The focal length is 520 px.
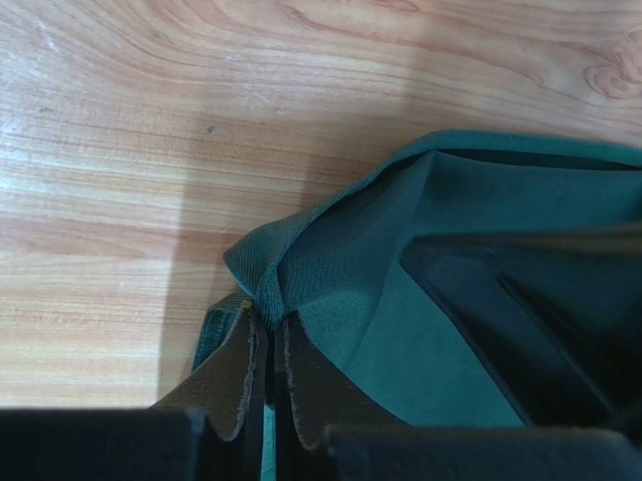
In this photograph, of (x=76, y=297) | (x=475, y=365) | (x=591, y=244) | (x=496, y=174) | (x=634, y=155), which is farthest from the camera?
(x=475, y=365)

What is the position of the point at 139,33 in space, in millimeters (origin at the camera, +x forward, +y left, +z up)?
(162, 58, 66)

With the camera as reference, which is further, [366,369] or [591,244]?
[366,369]

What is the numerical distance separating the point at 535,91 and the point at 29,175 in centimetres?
19.2

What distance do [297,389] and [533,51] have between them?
0.178 meters

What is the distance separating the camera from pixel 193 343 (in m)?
0.214

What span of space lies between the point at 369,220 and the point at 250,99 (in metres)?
0.061

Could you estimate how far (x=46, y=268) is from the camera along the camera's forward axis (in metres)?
0.183

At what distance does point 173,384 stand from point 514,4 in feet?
0.659

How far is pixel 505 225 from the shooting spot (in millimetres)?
232

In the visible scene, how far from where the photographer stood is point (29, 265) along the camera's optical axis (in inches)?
7.09

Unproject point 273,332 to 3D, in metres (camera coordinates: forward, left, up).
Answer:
(0.117, 0.011, -0.021)

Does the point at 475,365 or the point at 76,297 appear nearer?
the point at 76,297

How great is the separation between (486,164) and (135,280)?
0.146 meters

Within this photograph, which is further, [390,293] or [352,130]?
[390,293]

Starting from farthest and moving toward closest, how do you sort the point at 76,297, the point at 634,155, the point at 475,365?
the point at 475,365
the point at 634,155
the point at 76,297

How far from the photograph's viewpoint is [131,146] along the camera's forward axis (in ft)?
0.575

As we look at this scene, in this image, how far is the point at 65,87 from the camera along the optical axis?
0.161 m

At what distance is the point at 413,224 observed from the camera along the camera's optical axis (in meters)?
0.214

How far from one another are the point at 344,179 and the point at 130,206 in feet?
0.266

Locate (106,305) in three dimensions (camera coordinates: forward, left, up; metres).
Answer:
(0.196, 0.083, -0.025)

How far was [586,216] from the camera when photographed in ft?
0.804

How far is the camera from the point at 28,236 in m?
0.176
